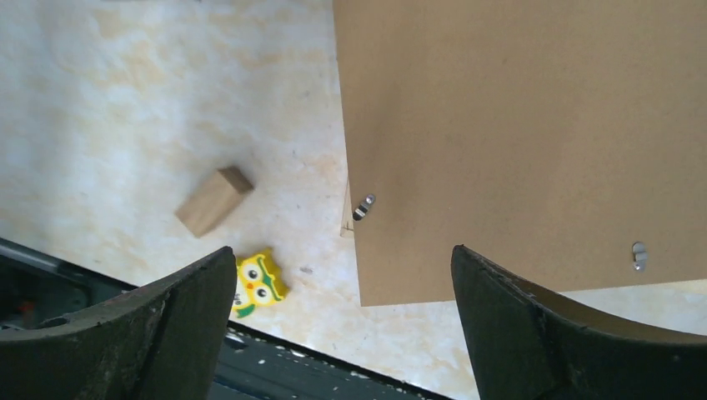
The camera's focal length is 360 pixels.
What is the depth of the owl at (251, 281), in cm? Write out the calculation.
Physical size ≈ 4.8 cm
Opposite edges: (242, 258), (262, 306)
Size in pixels = sqrt((262 - 242)^2 + (306 - 258)^2) = 52 px
Distance from the camera = focal length * physical size / size in pixels = 360 * 4.8 / 52 = 33.2 cm
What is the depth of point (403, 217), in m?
0.27
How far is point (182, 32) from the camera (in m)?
0.31
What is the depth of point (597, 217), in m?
0.27
